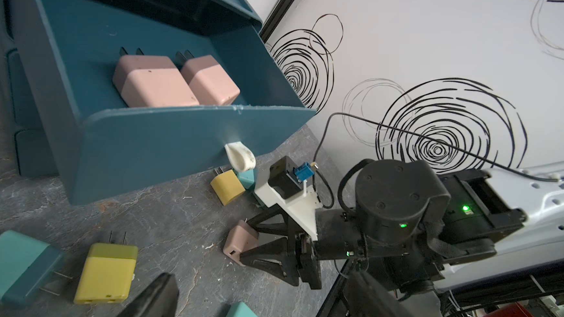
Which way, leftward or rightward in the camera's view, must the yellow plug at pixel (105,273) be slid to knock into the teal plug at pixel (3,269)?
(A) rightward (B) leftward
(B) leftward
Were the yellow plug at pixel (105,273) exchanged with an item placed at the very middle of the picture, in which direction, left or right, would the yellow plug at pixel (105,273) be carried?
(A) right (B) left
(A) right
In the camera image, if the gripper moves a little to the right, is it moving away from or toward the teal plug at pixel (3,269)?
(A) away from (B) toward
(A) away from
